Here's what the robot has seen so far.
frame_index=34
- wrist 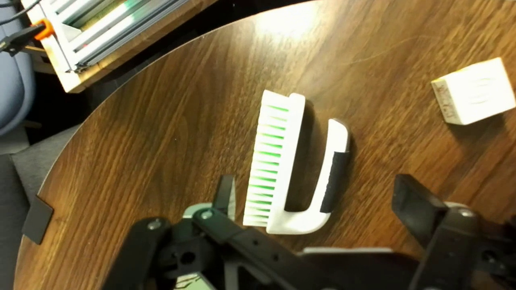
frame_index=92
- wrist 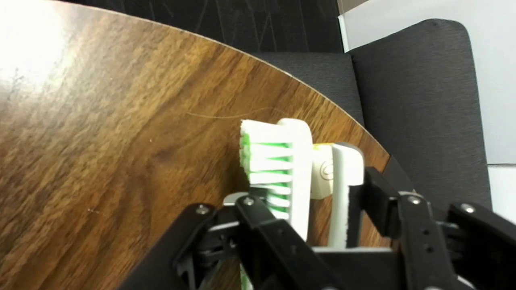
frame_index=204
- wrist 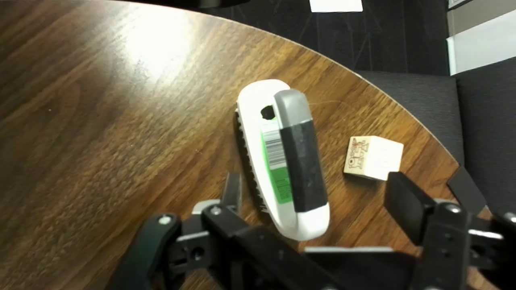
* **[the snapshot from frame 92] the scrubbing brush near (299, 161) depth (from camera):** 6.2 inches
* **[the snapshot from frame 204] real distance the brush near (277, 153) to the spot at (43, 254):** 6.0 inches
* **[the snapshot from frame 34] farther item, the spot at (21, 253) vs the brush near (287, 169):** The spot at (21, 253)
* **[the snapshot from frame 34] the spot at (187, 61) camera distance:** 9.8 inches
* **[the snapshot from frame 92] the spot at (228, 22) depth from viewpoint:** 56.1 inches
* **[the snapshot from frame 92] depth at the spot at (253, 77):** 7.8 inches
